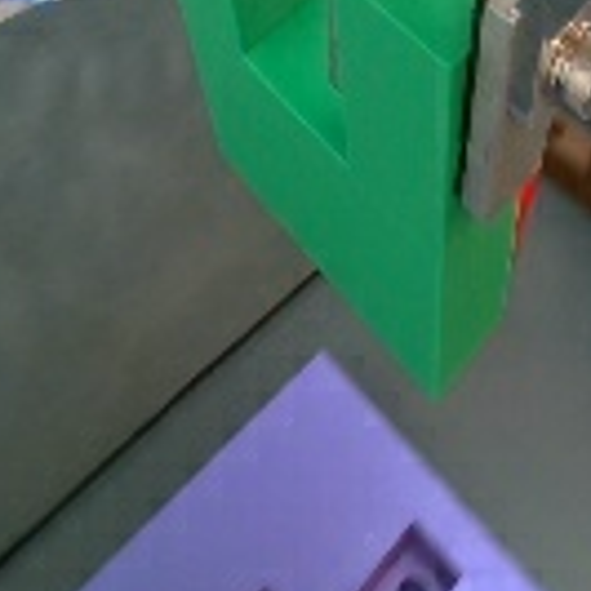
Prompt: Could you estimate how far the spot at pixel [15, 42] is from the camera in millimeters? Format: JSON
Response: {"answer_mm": 436}

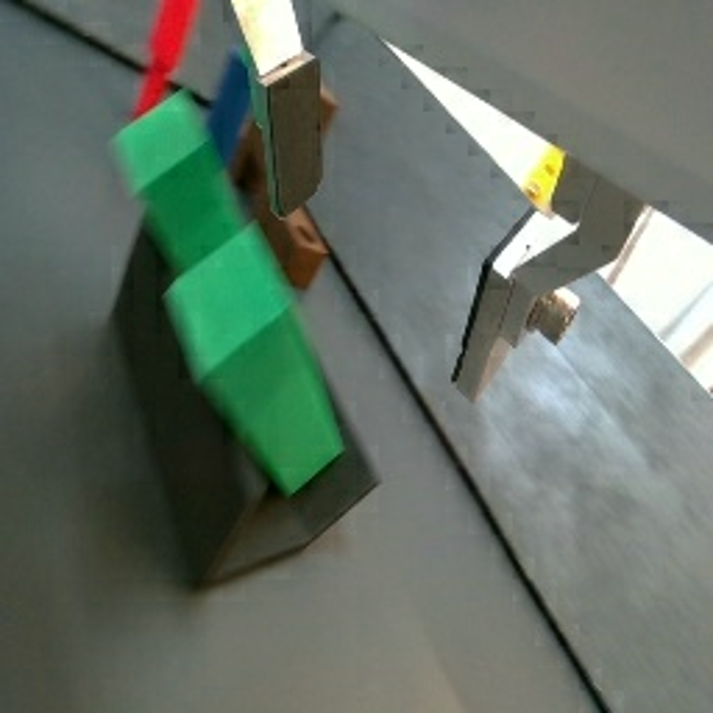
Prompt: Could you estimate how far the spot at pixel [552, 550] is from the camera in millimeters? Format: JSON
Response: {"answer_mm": 315}

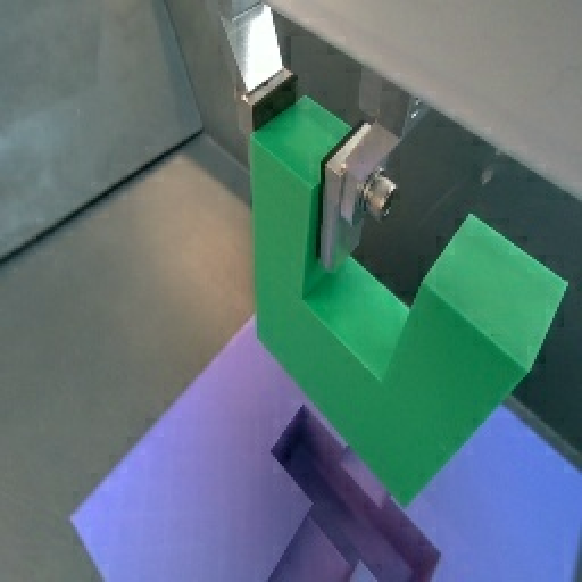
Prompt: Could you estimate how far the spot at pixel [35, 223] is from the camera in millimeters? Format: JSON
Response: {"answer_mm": 354}

